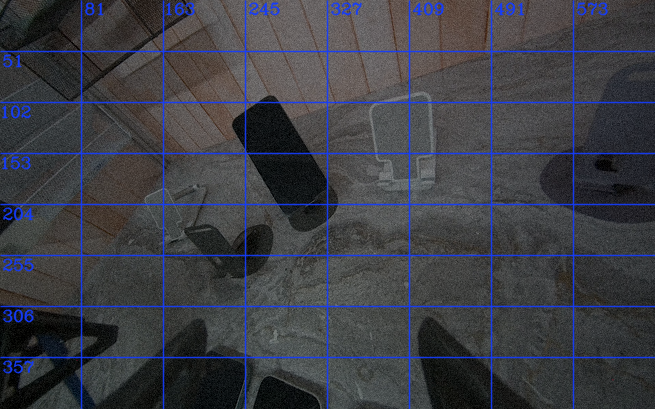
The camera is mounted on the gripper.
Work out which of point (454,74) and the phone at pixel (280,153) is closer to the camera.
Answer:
the phone at pixel (280,153)
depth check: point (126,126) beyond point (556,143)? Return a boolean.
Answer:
true
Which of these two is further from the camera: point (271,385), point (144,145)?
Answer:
point (144,145)
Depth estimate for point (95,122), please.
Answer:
~603 millimetres
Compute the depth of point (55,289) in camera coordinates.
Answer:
~559 millimetres
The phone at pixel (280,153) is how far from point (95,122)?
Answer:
~627 millimetres
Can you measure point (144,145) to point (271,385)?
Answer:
~799 millimetres
